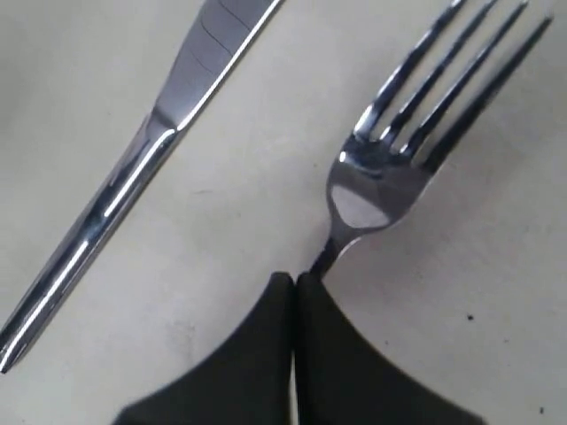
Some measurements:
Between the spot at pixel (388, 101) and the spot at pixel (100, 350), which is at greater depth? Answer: the spot at pixel (100, 350)
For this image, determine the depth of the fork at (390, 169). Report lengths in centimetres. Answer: 12.0 cm
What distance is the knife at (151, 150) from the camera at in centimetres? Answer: 13.3 cm
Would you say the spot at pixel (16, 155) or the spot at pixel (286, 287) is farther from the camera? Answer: the spot at pixel (16, 155)
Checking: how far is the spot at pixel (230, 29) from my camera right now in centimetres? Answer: 12.3 cm
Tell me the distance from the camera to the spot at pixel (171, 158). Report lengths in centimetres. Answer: 13.4 cm
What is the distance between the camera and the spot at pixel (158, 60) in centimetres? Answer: 12.8 cm
